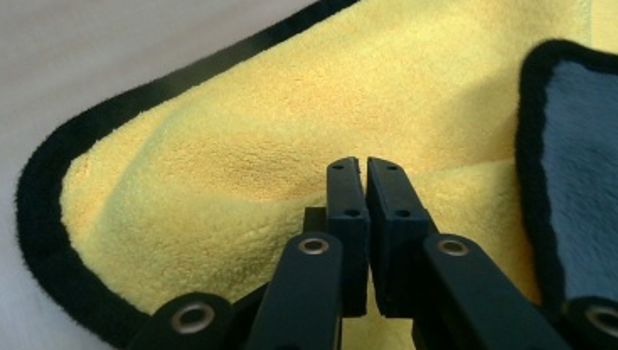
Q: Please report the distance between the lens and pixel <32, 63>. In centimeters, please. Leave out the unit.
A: 12.9
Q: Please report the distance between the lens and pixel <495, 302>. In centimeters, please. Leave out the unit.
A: 5.3
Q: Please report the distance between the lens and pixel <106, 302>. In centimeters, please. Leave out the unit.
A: 8.5
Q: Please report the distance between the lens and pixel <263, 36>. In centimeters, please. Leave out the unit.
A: 14.7
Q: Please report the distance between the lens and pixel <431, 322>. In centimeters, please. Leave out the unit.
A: 6.7
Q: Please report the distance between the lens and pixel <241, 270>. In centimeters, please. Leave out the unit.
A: 9.1
